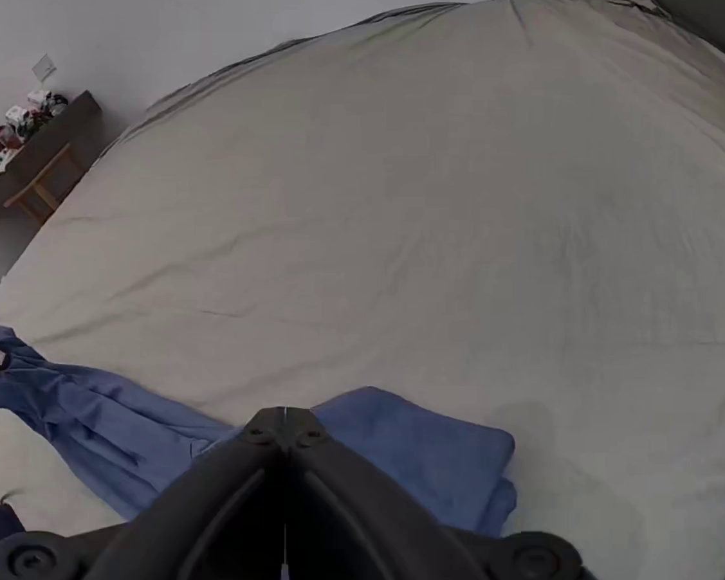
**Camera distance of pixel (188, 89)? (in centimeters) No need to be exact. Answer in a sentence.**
It's 117 cm away.

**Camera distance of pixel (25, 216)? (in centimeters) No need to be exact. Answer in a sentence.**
It's 155 cm away.

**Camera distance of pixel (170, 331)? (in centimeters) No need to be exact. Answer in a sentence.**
It's 40 cm away.

